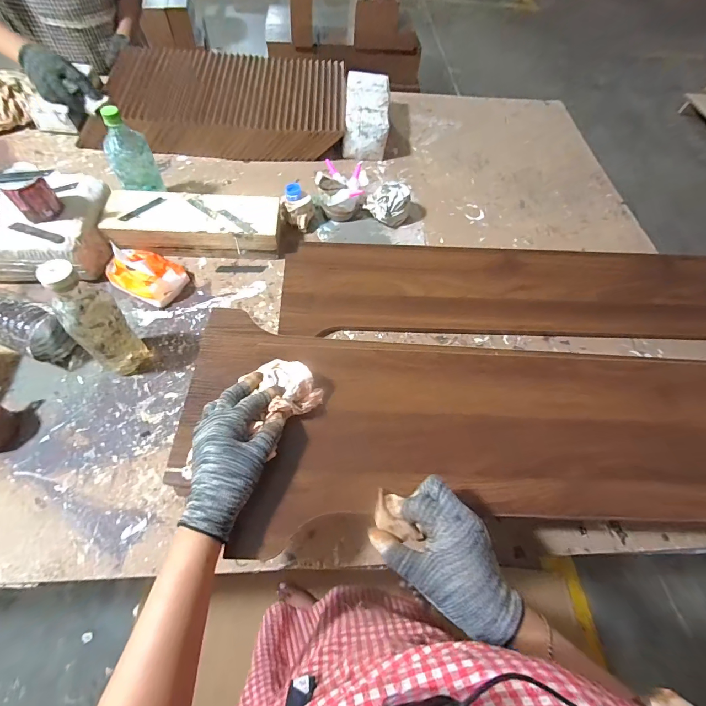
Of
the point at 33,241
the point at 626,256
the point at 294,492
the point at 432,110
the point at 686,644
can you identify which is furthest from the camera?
the point at 686,644

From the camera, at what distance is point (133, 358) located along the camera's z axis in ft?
1.85

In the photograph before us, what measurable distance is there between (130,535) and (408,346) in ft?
1.50

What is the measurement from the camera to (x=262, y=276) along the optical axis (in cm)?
71.6

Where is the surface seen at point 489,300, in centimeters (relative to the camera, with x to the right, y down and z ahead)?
(28.2, -11.4, 74.7)

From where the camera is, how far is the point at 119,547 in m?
0.45

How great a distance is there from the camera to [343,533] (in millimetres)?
499

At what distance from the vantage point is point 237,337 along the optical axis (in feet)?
1.70

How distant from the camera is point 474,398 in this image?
507 millimetres

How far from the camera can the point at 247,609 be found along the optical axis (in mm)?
1089

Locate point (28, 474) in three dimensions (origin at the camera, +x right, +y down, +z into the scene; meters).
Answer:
(-0.460, 0.170, 0.482)

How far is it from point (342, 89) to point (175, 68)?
16.67 inches

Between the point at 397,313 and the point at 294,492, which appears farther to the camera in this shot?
the point at 397,313

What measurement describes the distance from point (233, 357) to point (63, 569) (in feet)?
1.08

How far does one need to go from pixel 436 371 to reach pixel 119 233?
2.112 ft

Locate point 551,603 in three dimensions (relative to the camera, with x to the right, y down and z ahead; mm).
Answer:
(635, 799, 1209)

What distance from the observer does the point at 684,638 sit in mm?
1255

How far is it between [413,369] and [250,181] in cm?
65.3

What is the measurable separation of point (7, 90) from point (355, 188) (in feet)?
3.03

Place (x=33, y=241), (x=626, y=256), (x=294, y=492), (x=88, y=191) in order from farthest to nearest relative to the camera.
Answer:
(x=626, y=256), (x=88, y=191), (x=33, y=241), (x=294, y=492)

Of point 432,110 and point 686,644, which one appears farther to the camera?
point 686,644

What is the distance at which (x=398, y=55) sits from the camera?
203.6 cm

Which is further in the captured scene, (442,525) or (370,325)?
(370,325)
